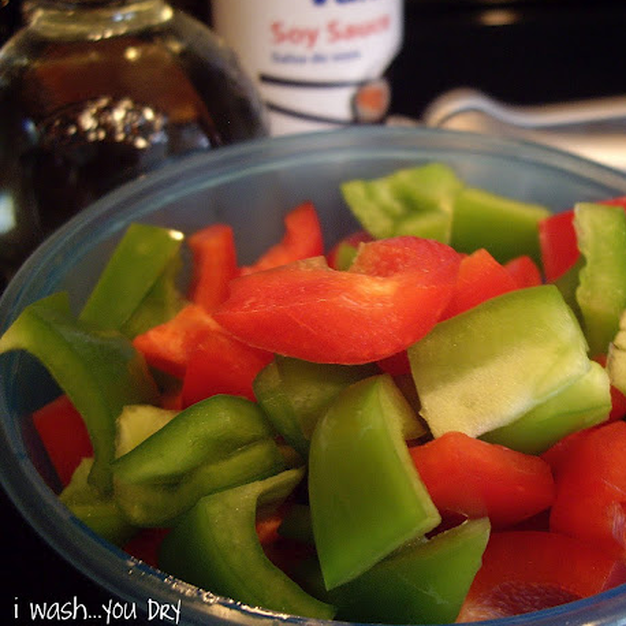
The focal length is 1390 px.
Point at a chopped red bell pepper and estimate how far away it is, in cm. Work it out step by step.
Position in the image: (345, 302)
Endpoints: (222, 324), (454, 280)
Span in pixels = √((454 − 222)² + (324 − 280)²) = 236 px
Physical span ≈ 4.5 cm
Distance from the camera = focal length × physical span / span in pixels = 1390 × 4.5 / 236 = 26.5 cm
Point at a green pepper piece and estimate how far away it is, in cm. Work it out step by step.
Position in the image: (364, 483)
Endpoints: (356, 576), (366, 379)
Span in pixels = √((366 − 356)² + (576 − 379)²) = 197 px
Physical span ≈ 3.5 cm
Distance from the camera = focal length × physical span / span in pixels = 1390 × 3.5 / 197 = 24.7 cm
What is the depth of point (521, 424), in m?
0.267
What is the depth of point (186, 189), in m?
0.352
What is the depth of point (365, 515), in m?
0.246
